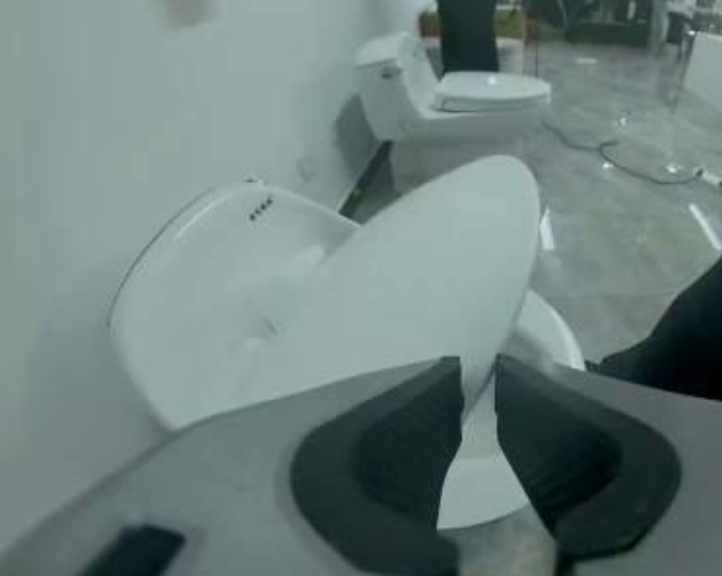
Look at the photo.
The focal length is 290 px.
Please report the distance between the lens and point [606, 45]. Reply in plain English. Estimated at 2160 mm.
Give the depth of point [464, 51] relative to the camera. Reply in plain English. Approximately 939 mm.
How far is point [231, 128] away from point [222, 171]? Reply in plain English. Somewhere around 112 mm.
How much greater is the camera distance to point [222, 171] than to point [276, 299]? Reply in plain English. Around 219 mm, I think.
